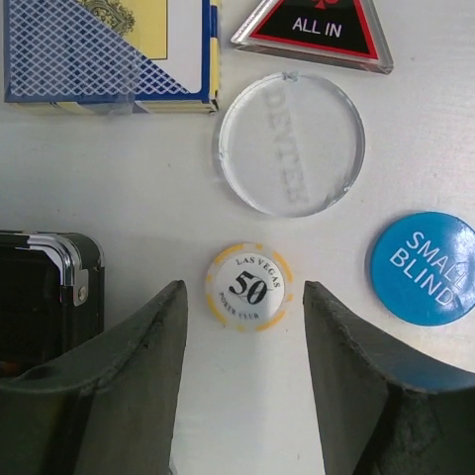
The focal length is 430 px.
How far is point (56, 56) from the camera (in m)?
0.178
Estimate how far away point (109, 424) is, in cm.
6.5
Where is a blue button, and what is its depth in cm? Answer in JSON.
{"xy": [427, 266], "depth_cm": 18.5}
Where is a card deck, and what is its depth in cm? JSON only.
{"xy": [110, 49], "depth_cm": 17.6}
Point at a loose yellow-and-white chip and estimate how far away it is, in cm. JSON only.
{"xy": [248, 287], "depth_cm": 19.7}
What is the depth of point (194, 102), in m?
0.176
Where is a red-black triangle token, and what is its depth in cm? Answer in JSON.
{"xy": [314, 30], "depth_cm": 18.2}
